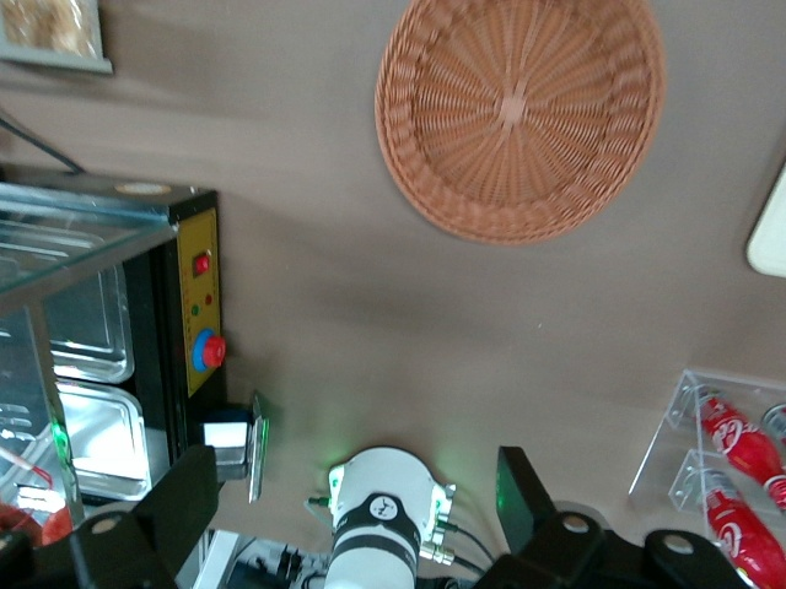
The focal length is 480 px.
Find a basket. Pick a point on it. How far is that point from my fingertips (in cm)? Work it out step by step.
Where the fingertips would meet: pixel (361, 453), depth ≈ 16.3 cm
Basket: pixel (520, 107), depth ≈ 53.7 cm
Ahead = object depth − fingertip depth = 53.7 − 16.3 = 37.4 cm
Right of the fingertips ≈ 15.2 cm
Down from the fingertips ≈ -27.1 cm
Distance = √(ahead² + right² + down²) = √(37.4² + 15.2² + (-27.1)²) = 48.6 cm
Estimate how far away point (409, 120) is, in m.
0.546
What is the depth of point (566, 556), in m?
0.093
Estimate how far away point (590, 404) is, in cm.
68.3
